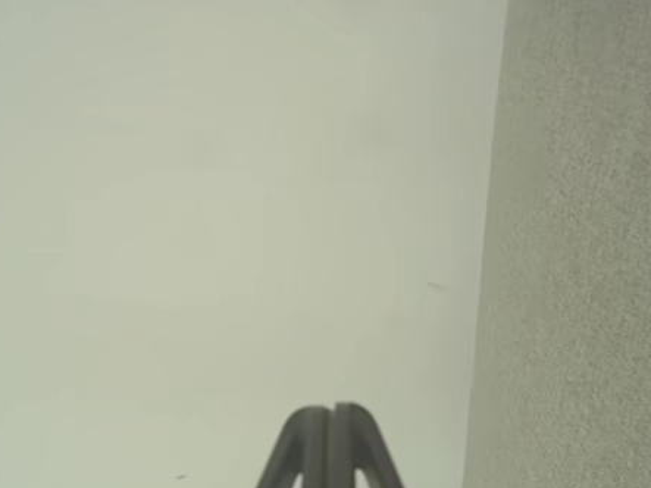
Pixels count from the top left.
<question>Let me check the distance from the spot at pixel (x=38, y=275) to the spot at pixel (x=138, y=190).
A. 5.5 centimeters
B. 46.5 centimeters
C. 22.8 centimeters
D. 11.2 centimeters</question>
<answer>D.</answer>
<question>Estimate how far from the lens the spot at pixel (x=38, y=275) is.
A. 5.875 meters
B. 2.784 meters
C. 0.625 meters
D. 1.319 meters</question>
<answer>C.</answer>
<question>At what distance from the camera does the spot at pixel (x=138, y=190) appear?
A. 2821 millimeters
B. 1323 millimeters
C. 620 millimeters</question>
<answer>C.</answer>
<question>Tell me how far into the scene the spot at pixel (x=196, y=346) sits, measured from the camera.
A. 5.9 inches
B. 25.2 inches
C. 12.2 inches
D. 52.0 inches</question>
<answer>B.</answer>
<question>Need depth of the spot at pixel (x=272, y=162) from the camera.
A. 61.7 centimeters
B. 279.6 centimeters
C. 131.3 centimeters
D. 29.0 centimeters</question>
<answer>A.</answer>
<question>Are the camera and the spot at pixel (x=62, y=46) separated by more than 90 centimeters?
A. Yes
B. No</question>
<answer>B.</answer>
